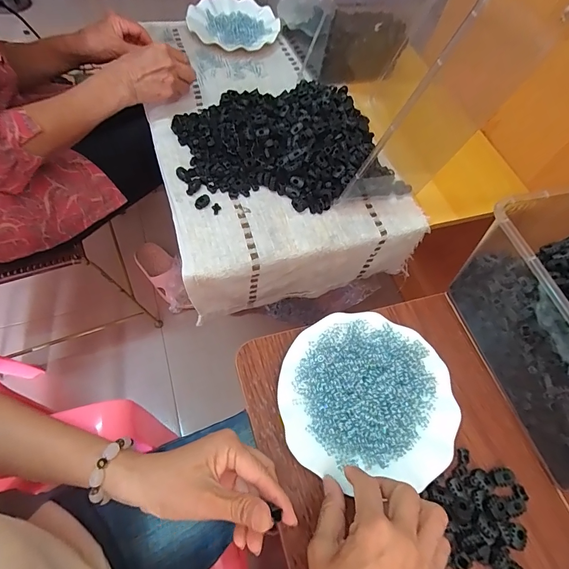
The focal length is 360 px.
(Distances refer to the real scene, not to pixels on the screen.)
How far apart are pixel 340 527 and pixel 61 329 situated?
2.850ft

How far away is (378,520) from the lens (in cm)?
25.5

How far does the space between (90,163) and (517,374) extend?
2.191 feet

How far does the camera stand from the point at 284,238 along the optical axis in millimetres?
516

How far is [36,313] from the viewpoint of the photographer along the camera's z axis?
0.872 metres

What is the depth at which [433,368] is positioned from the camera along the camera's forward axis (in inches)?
15.77

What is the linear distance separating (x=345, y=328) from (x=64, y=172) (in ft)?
1.646

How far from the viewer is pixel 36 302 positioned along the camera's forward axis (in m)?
0.866

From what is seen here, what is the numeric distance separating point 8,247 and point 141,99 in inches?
12.11

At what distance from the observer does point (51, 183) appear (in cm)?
55.1

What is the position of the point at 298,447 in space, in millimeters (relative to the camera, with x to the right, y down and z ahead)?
(13, 155, 346)

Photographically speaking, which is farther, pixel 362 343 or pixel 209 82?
pixel 209 82

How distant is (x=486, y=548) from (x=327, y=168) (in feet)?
1.570

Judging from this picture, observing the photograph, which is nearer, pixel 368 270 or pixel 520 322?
pixel 520 322

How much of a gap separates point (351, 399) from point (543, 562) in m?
0.230

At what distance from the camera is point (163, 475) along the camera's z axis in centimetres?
27.7

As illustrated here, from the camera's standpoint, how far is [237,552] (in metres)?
0.505

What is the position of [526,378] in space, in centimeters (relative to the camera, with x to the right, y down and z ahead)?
(25.1, 9.8, 38.6)

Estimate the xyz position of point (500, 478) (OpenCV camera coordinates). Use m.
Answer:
(0.217, 0.196, 0.372)

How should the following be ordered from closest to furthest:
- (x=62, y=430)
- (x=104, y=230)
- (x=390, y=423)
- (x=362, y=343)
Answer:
(x=62, y=430), (x=390, y=423), (x=362, y=343), (x=104, y=230)

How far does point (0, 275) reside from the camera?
585 mm

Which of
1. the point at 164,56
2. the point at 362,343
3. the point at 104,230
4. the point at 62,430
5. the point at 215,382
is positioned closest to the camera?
the point at 62,430

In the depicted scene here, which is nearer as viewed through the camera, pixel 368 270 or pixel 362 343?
pixel 362 343
